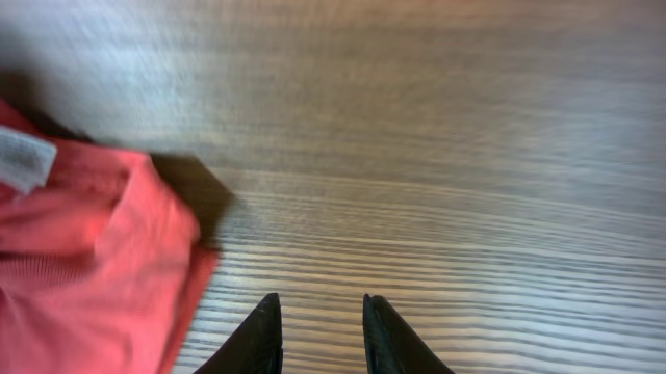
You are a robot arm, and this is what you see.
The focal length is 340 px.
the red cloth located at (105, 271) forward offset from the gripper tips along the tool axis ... 8.5 cm
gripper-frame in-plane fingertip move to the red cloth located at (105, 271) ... Left 13.2 cm, down 5.6 cm
